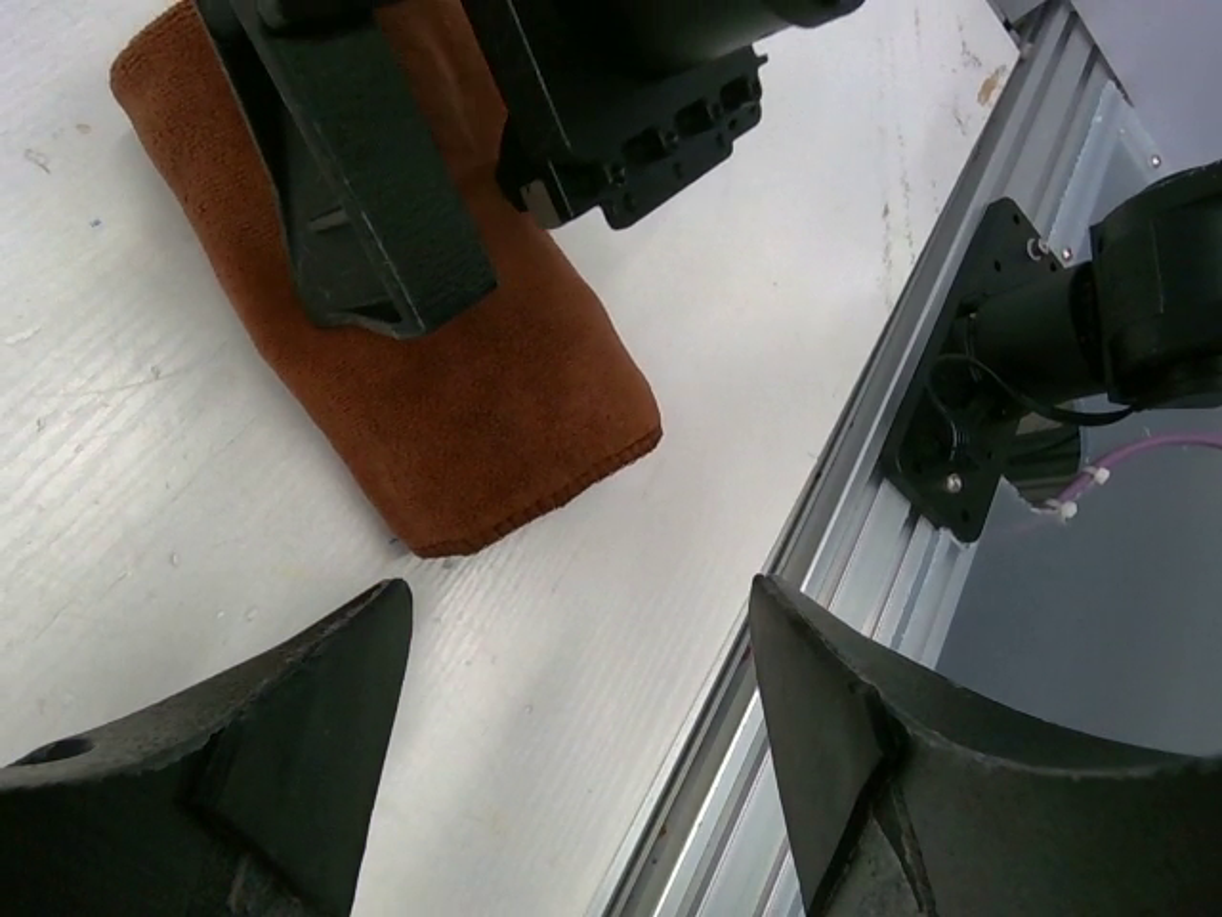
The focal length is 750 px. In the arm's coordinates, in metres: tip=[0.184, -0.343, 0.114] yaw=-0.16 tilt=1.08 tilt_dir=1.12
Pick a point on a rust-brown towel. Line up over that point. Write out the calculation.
Rust-brown towel: at (478, 425)
Where the gripper would land: (437, 588)
Gap right in the image ≈ -0.002 m
Gap up in the image ≈ 0.044 m
Image right, in the arm's axes = (cos(yaw), sin(yaw)) = (cos(-0.16), sin(-0.16)) = (0.987, -0.159)
Image up, in the arm's axes = (-sin(yaw), cos(yaw)) = (0.159, 0.987)
Move = gap right × image right + gap up × image up = -0.002 × (0.987, -0.159) + 0.044 × (0.159, 0.987) = (0.005, 0.044) m
New position = tip + move = (0.184, -0.343) + (0.005, 0.044) = (0.189, -0.299) m
Distance to move = √(0.005² + 0.044²) = 0.044 m
Lined up to begin with (within 0.02 m)? 0.044 ≥ 0.02, so no
